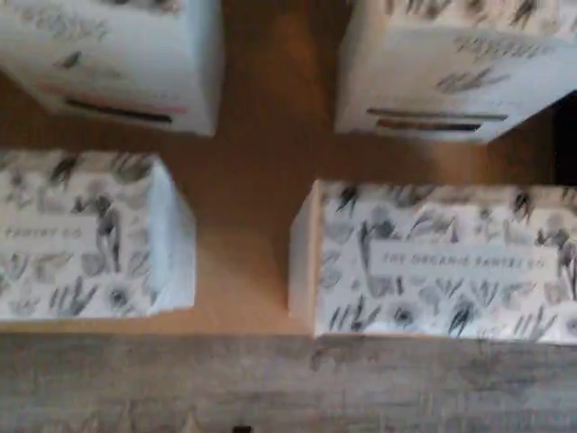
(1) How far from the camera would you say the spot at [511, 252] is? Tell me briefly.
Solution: It's about 0.222 meters away.
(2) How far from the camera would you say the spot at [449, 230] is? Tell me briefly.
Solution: It's about 0.221 meters away.
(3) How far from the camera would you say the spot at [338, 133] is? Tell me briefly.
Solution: It's about 0.417 meters away.
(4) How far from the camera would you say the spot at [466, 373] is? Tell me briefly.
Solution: It's about 0.478 meters away.
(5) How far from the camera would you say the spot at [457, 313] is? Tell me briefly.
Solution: It's about 0.219 meters away.
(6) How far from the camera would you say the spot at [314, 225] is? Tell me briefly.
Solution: It's about 0.223 meters away.
